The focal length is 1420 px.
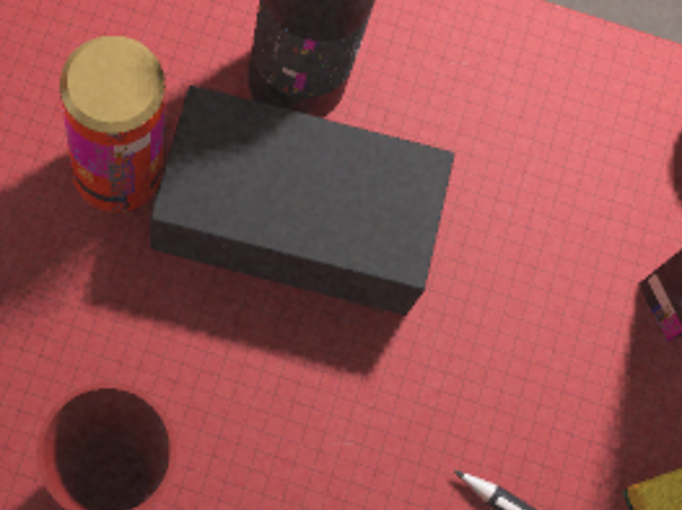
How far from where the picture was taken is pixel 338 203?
2.550ft

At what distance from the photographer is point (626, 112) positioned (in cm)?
88.0

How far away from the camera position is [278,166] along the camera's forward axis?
2.555ft

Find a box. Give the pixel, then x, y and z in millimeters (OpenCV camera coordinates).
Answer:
(302,200), at (-21, -30, 775)

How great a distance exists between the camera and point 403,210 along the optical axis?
0.781 metres
